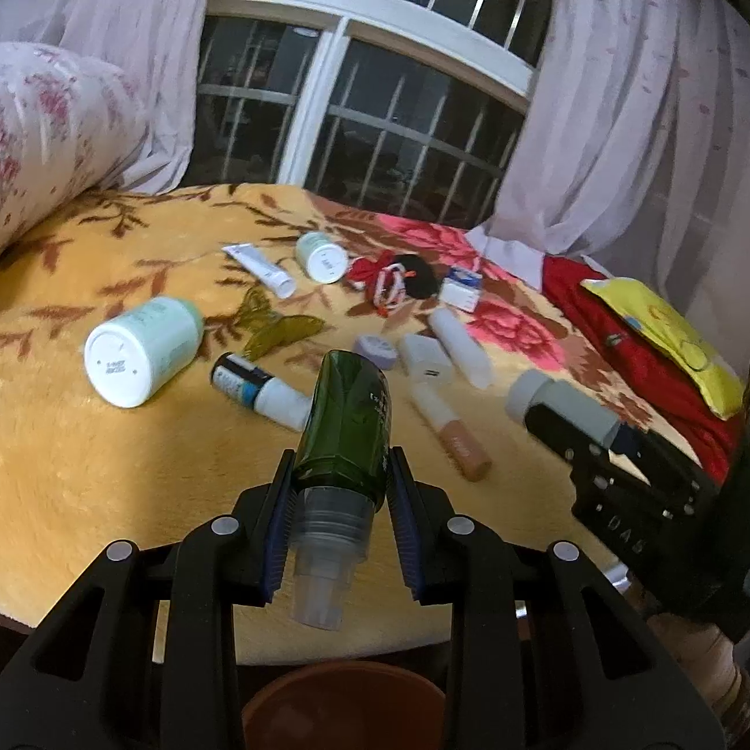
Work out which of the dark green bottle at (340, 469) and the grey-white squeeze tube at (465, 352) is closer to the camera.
The dark green bottle
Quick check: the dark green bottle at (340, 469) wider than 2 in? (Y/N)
N
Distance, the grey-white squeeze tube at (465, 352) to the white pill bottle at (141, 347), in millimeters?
About 274 mm
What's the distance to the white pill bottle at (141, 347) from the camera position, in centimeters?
About 14.5 cm
